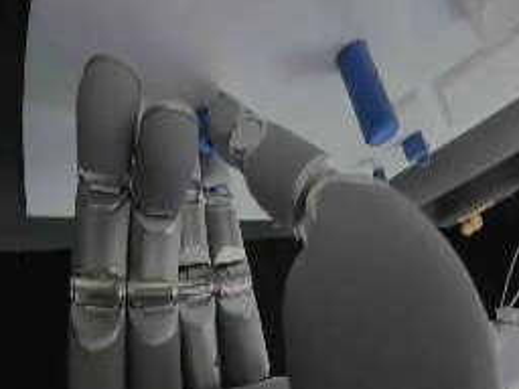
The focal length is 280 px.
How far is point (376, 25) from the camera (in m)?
0.106
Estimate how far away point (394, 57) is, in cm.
13.3
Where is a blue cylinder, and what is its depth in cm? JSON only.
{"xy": [367, 98], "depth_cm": 10.4}
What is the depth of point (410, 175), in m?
0.387
